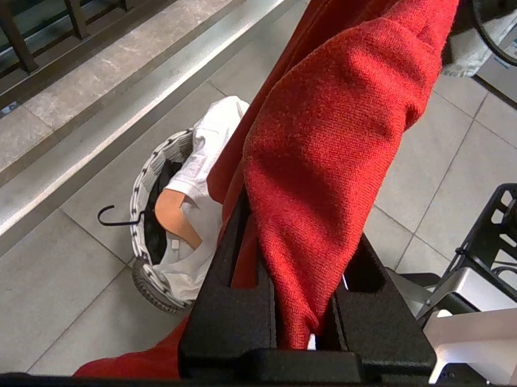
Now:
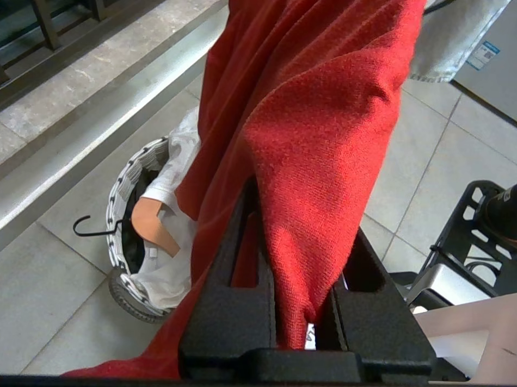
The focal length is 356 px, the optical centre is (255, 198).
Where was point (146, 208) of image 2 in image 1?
[169, 200]
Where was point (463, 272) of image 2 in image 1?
[490, 277]
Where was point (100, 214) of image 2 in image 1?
[122, 204]
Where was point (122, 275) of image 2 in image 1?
[144, 266]
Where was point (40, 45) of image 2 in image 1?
[69, 33]
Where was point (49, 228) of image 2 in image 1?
[71, 216]
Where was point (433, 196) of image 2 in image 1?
[454, 197]
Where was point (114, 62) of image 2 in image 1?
[140, 52]
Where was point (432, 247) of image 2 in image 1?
[458, 250]
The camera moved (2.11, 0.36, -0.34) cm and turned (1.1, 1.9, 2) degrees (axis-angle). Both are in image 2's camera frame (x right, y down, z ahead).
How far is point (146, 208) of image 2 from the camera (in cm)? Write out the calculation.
Same point in image 1: (169, 200)
Lens distortion: small
With the camera's turn undone = (169, 200) rotated by (-1.1, -1.9, -2) degrees = (157, 210)
Parallax in x = 157 - 146 = 11 px
Pixels from centre = 157 - 255 = -98 px
Depth = (focal length · move right - pixels from centre · move ahead) / parallax = (356 · 2.11 - (-98) · (-0.34)) / 11 = (751.16 - 33.32) / 11 = 717.84 / 11 = 65.3 cm
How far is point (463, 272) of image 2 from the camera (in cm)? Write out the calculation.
Same point in image 1: (490, 277)
Lens distortion: small
With the camera's turn undone = (490, 277) rotated by (-1.1, -1.9, -2) degrees = (477, 275)
Parallax in x = 477 - 463 = 14 px
Pixels from centre = 477 - 255 = 222 px
Depth = (focal length · move right - pixels from centre · move ahead) / parallax = (356 · 2.11 - 222 · (-0.34)) / 14 = (751.16 - (-75.48)) / 14 = 826.64 / 14 = 59.0 cm
